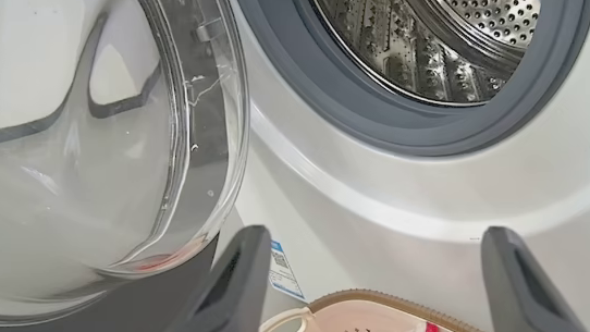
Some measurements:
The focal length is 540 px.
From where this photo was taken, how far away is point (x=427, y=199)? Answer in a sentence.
The camera sees point (x=427, y=199) at a depth of 0.511 m.
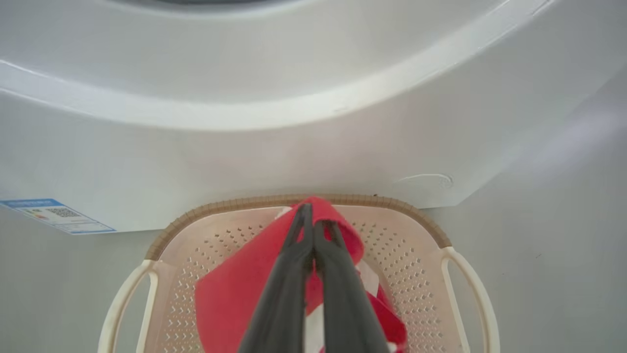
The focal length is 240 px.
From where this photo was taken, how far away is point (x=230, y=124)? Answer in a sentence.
The camera sees point (x=230, y=124) at a depth of 0.207 m.
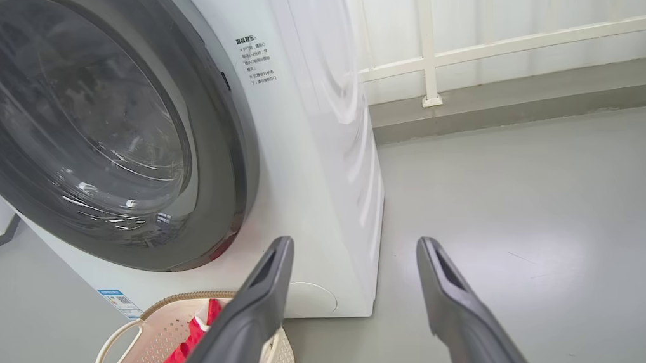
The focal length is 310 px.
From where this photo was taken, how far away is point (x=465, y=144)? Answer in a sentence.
The camera sees point (x=465, y=144) at a depth of 1.095 m.
